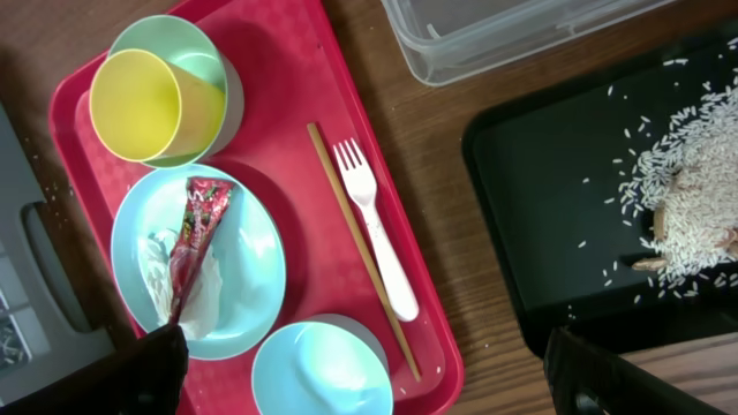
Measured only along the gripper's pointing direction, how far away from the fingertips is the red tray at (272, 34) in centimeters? about 27.7 centimeters
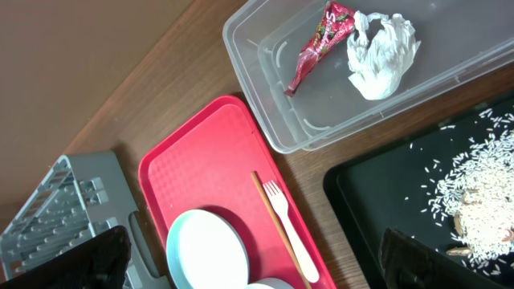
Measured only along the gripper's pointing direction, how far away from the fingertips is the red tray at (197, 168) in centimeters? about 35.1 centimeters
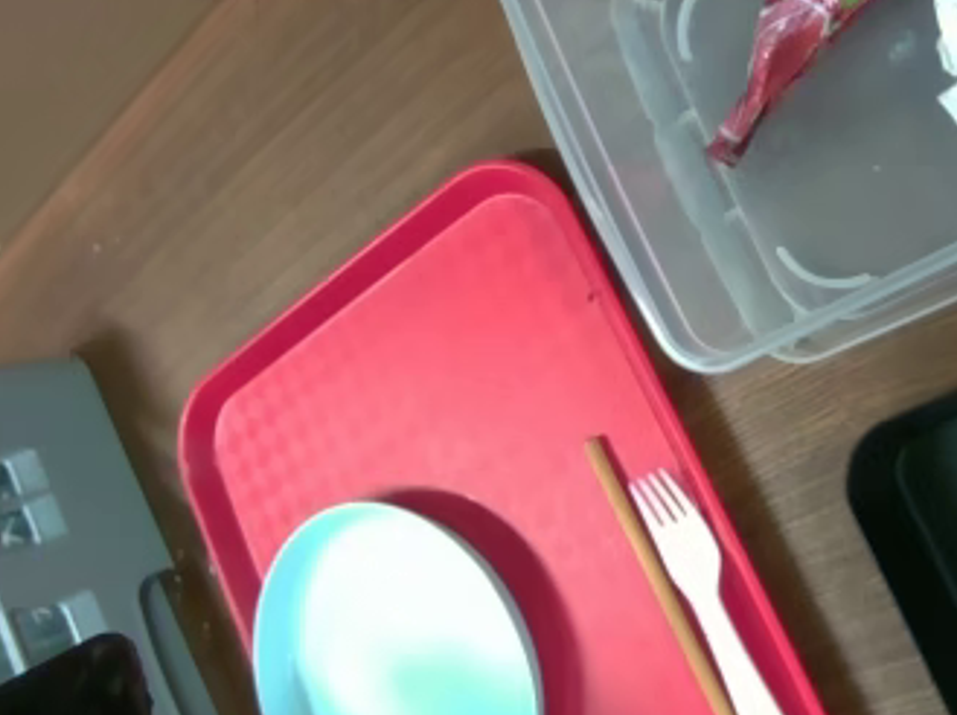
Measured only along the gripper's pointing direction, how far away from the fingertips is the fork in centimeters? about 26.7 centimeters
